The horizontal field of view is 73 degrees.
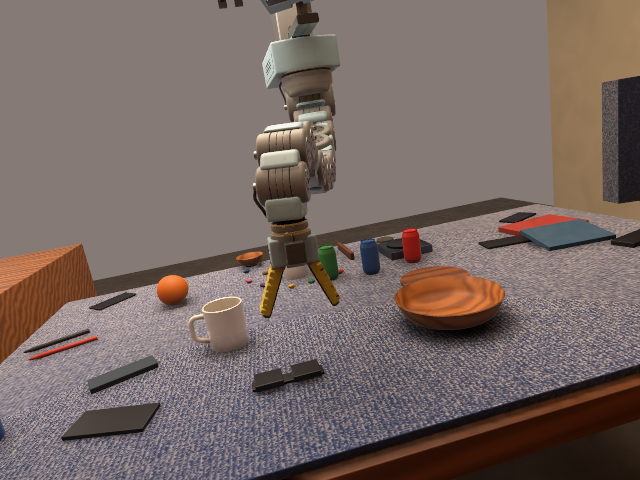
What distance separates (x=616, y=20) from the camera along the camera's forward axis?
3188 millimetres

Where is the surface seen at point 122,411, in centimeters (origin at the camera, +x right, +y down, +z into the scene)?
(-34.1, 29.6, 74.2)

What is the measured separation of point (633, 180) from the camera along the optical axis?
1.705m

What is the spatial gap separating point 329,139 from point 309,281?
1.346 ft

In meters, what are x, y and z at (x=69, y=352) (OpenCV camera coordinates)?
(-0.615, 0.276, 1.054)

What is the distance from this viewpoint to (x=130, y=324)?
1.177 m

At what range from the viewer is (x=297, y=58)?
1251mm

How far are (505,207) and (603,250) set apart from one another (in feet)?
14.335

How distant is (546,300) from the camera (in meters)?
0.911

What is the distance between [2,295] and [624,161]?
2.267 meters

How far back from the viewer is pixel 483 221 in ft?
5.424

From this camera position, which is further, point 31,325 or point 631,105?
point 631,105

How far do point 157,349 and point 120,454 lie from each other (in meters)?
0.360

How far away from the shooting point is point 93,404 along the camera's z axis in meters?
0.796

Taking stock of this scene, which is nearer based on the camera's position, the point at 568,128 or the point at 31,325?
the point at 31,325

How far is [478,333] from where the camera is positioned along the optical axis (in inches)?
32.35

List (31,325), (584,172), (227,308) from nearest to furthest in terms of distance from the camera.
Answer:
(227,308) → (31,325) → (584,172)

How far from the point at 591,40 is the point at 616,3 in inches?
12.03

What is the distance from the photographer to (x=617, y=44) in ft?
10.561

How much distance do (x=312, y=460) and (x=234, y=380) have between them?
0.907ft

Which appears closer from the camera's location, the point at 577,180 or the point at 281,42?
the point at 281,42

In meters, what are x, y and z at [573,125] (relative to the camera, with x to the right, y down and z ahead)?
(2.228, -1.006, 3.775)

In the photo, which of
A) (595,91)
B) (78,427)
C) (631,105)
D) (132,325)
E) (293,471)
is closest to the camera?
(293,471)
